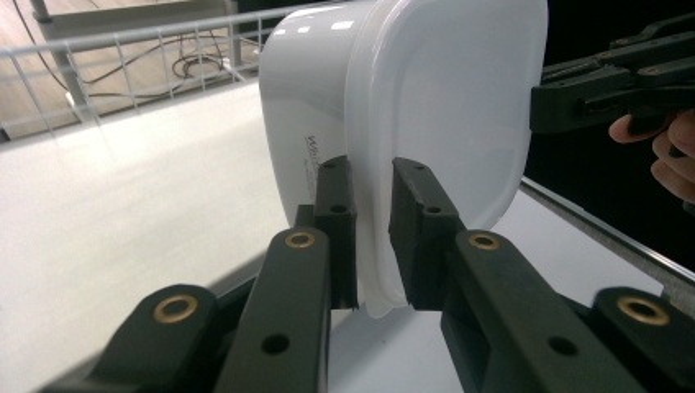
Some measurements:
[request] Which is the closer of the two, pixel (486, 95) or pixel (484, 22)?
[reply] pixel (484, 22)
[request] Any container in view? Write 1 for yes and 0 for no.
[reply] 1
